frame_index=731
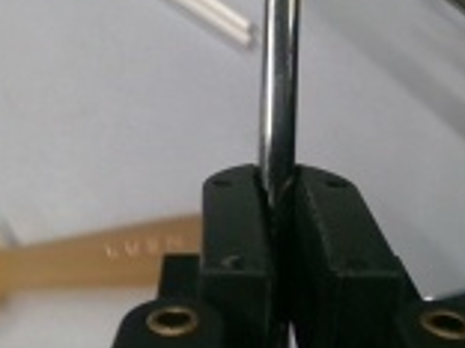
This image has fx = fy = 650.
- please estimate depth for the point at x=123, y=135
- 19.0 cm
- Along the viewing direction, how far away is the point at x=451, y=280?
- 16.0 cm
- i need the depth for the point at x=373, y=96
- 18.6 cm
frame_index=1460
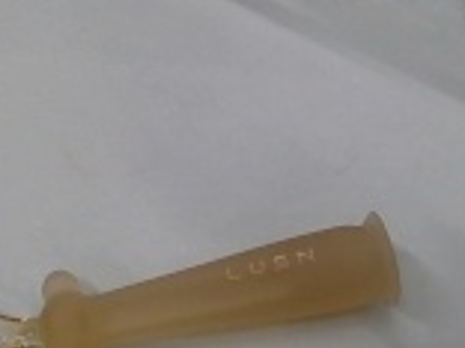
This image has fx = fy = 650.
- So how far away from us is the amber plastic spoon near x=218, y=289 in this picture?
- 14.0 cm
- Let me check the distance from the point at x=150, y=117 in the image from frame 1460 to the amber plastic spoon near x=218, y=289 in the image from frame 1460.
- 7.4 cm
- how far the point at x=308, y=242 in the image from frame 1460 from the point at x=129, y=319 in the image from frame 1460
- 4.3 cm
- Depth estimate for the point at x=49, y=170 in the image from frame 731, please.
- 18.7 cm
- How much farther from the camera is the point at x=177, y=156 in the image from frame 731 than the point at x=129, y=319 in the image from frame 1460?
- 4.3 cm
